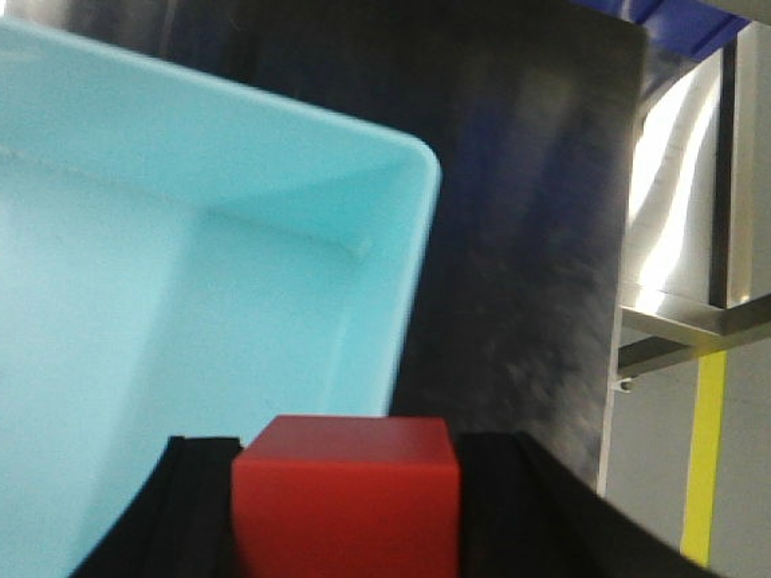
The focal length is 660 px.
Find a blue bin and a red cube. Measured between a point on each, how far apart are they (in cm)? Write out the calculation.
Blue bin: pixel (165, 248), depth ~ 33.3 cm
Red cube: pixel (347, 502), depth ~ 9.5 cm
Difference across the image ~ 10.6 cm
Depth difference = 33.3 - 9.5 = 23.8 cm
Distance = sqrt(difference across the image**2 + depth difference**2) = sqrt(10.6**2 + 23.8**2) = 26.1 cm
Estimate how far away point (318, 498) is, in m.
0.10
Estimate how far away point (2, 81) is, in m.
0.28
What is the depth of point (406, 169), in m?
0.28
